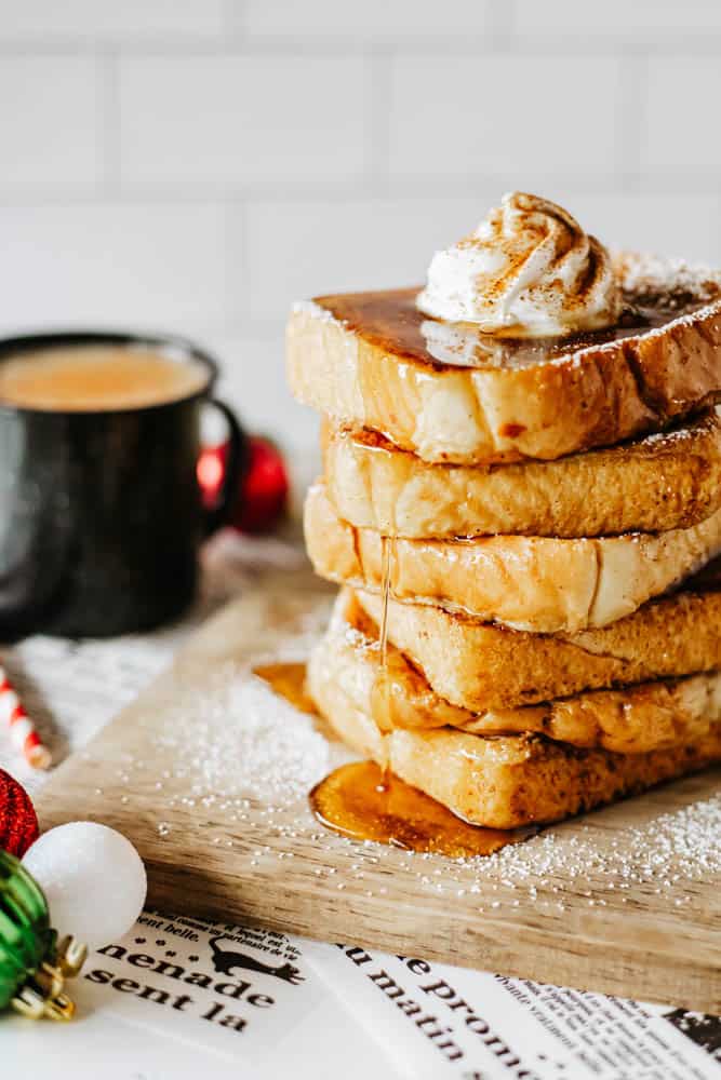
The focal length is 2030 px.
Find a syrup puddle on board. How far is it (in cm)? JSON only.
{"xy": [385, 797], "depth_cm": 55.1}
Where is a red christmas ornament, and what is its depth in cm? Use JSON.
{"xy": [252, 485], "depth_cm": 74.7}
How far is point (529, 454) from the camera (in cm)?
51.3
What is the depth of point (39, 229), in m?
0.865
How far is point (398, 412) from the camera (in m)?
0.520
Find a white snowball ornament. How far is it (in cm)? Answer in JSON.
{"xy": [89, 880], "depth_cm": 47.7}
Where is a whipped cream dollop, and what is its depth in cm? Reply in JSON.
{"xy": [524, 273], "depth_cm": 53.0}
